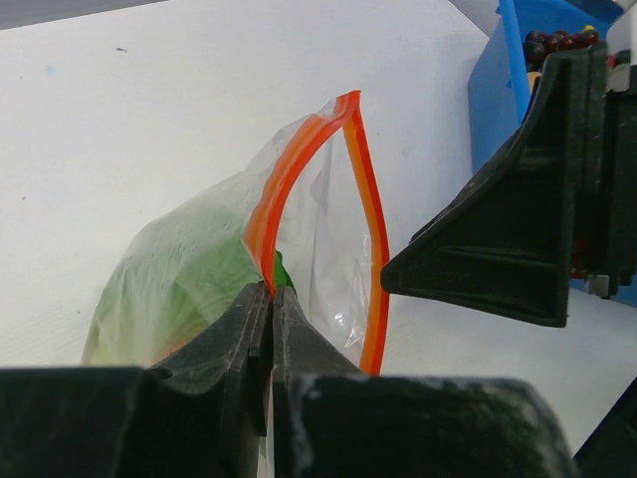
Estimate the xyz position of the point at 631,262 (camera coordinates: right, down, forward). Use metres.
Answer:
(0.122, 0.009, 0.176)

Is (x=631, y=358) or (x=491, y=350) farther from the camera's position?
(x=631, y=358)

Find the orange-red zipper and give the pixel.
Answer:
(300, 157)

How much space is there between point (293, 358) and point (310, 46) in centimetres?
59.5

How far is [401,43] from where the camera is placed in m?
0.669

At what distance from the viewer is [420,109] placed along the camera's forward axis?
0.603 m

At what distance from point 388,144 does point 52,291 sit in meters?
0.406

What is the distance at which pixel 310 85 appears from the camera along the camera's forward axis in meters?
0.563

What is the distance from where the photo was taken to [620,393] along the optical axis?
1.536 feet

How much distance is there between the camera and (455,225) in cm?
19.5

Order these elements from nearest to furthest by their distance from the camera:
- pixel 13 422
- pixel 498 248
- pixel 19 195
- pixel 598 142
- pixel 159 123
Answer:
1. pixel 13 422
2. pixel 598 142
3. pixel 498 248
4. pixel 19 195
5. pixel 159 123

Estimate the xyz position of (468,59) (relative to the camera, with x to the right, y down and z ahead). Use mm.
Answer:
(235, -283, 700)

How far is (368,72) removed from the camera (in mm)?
610

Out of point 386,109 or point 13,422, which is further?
point 386,109

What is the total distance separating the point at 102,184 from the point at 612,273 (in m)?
0.404

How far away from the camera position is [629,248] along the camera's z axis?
6.87 inches

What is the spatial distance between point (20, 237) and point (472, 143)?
53.2 centimetres

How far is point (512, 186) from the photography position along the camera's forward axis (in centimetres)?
18.1
